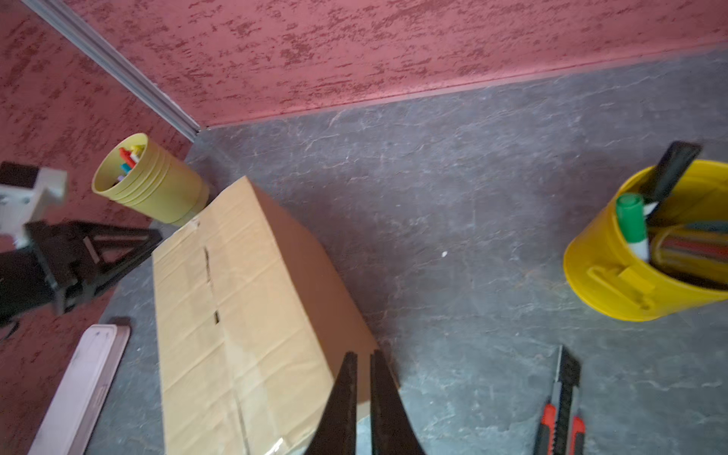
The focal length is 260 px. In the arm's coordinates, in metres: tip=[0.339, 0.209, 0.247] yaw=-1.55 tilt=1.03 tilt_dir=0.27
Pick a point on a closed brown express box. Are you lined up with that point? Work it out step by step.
Closed brown express box: pixel (244, 314)
Going straight down, the gripper lands at: (437, 371)
Gap right in the picture ≈ -0.124 m
Gap up in the picture ≈ 0.038 m
Picture right, in the arm's axes = (cos(yaw), sin(yaw)) = (cos(-1.55), sin(-1.55)) = (0.021, -1.000)
Picture up, in the arm's axes = (-sin(yaw), cos(yaw)) = (1.000, 0.021)
Move = gap right * picture right + gap up * picture up = -0.124 * (0.021, -1.000) + 0.038 * (1.000, 0.021) = (0.035, 0.125) m
New position = tip + move = (0.339, 0.209) + (0.035, 0.125) = (0.374, 0.334) m
Distance to move = sqrt(0.035^2 + 0.125^2) = 0.130 m
Lined up (within 0.02 m)? 0.130 >= 0.02, so no
